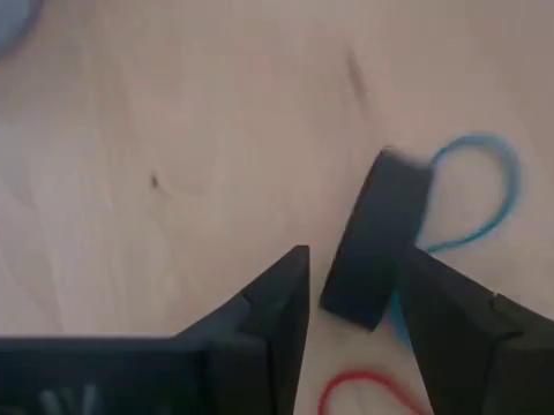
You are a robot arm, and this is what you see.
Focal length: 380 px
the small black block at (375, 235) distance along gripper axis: 1.2 centimeters
